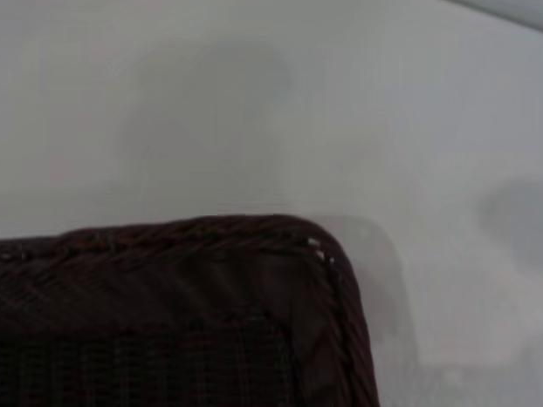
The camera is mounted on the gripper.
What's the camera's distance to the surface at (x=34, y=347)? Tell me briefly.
The depth is 12.9 inches.

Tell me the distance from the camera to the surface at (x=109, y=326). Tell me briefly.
Roughly 12.8 inches.

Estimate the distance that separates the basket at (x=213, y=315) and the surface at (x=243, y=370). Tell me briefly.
Close to 1.4 inches.

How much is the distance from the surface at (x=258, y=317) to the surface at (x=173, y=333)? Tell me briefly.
Roughly 2.1 inches.

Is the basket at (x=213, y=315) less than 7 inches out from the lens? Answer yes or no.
No

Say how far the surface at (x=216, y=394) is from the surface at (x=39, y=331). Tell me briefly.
roughly 4.5 inches

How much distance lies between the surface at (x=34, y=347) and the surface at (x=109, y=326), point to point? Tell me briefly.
Best guess: 1.9 inches.

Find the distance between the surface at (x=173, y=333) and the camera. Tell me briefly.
Depth: 12.7 inches.

